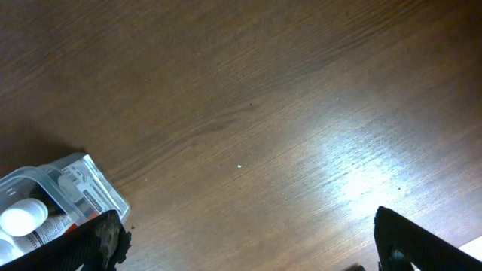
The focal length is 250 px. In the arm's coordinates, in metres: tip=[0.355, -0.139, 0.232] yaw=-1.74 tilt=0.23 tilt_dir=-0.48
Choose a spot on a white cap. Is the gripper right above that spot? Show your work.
White cap: pixel (24, 215)
Where the gripper would land: (227, 123)
Error right in the image ≈ -0.187 m
Error up in the image ≈ -0.065 m
Image right, in the arm's axes = (cos(yaw), sin(yaw)) = (cos(-1.74), sin(-1.74)) = (-0.168, -0.986)
Image up, in the arm's axes = (-sin(yaw), cos(yaw)) = (0.986, -0.168)
Move = error right × image right + error up × image up = -0.187 × (-0.168, -0.986) + (-0.065) × (0.986, -0.168) = (-0.033, 0.195) m
Target = tip + move = (0.355, -0.139) + (-0.033, 0.195) = (0.322, 0.056) m
Length of the move = √((-0.033)² + 0.195²) = 0.198 m
Lined up (within 0.02 m)? 0.198 ≥ 0.02, so no
